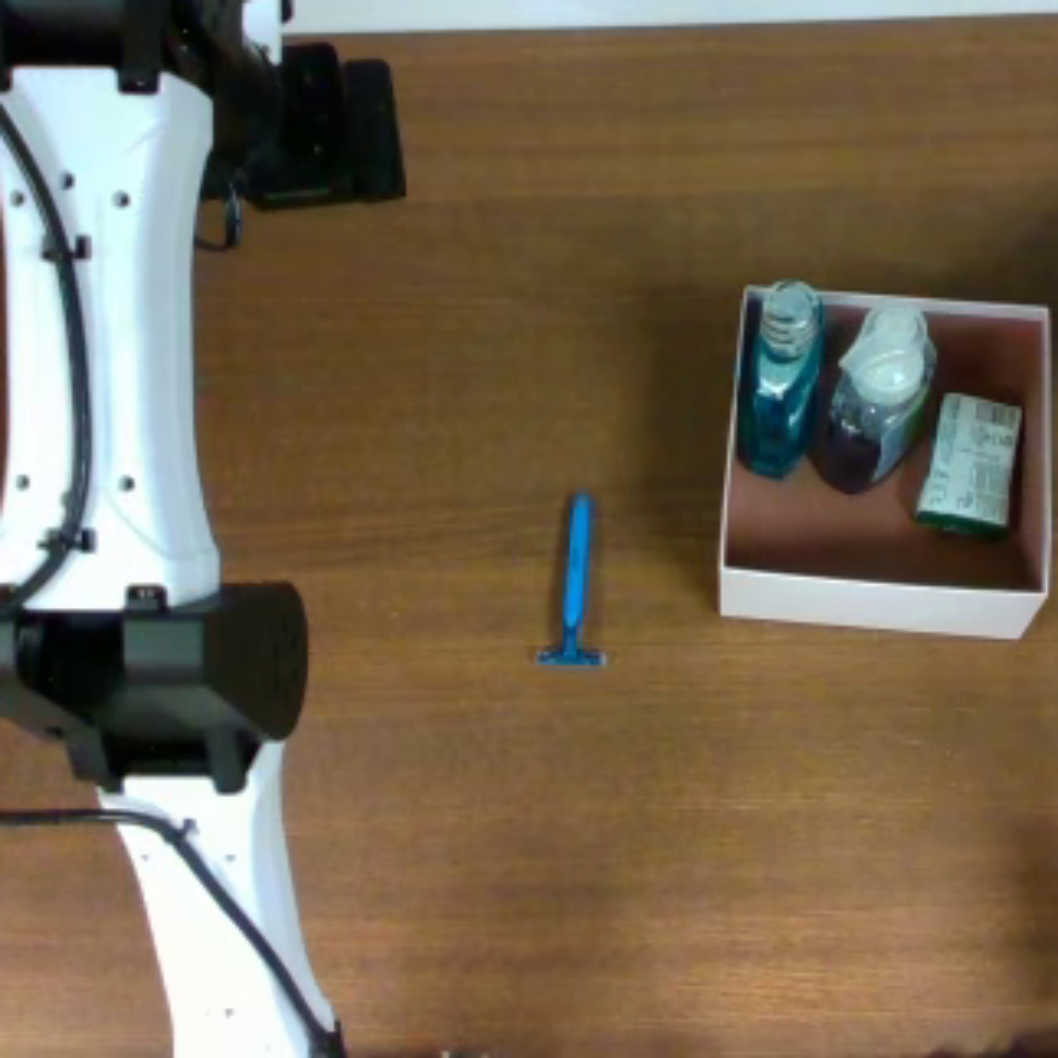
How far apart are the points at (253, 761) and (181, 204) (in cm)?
21.3
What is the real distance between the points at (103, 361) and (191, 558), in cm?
7.2
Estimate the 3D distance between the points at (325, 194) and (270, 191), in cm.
2.5
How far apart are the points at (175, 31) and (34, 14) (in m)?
0.04
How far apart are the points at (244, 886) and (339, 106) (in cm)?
33.7
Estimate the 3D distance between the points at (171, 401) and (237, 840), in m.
0.19
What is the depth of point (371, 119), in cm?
68.8
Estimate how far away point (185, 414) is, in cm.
52.4
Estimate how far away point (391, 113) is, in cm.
68.9
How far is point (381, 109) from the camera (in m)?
0.69
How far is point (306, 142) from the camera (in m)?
0.66
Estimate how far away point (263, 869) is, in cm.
62.2
